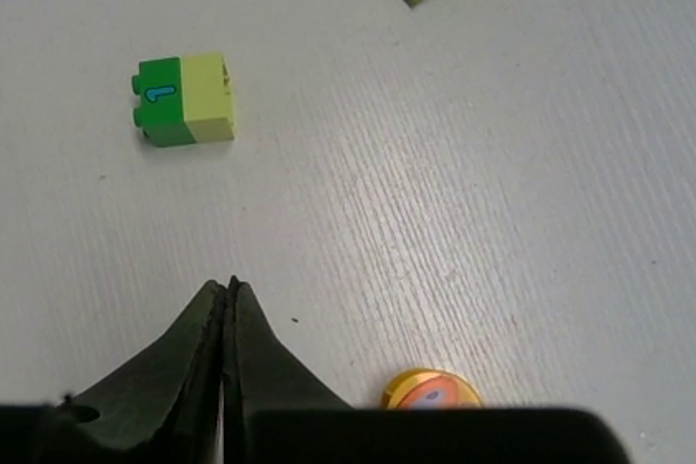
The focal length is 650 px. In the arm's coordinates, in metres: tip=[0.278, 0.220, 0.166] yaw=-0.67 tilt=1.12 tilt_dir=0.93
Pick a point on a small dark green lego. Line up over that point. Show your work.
Small dark green lego: pixel (159, 90)
Going straight down, the gripper lands at: (263, 336)
Offset right in the picture ≈ -0.045 m
Offset up in the picture ≈ 0.107 m
Picture right, in the arm's axes = (cos(yaw), sin(yaw)) = (cos(-0.67), sin(-0.67)) = (0.784, -0.621)
Picture up, in the arm's axes = (-sin(yaw), cos(yaw)) = (0.621, 0.784)
Move = offset right × picture right + offset up × picture up = -0.045 × (0.784, -0.621) + 0.107 × (0.621, 0.784) = (0.031, 0.112) m
New position = tip + move = (0.278, 0.220) + (0.031, 0.112) = (0.309, 0.332) m
Length of the move = √(0.031² + 0.112²) = 0.116 m
Lined up before moving (within 0.02 m)? 0.116 ≥ 0.02, so no
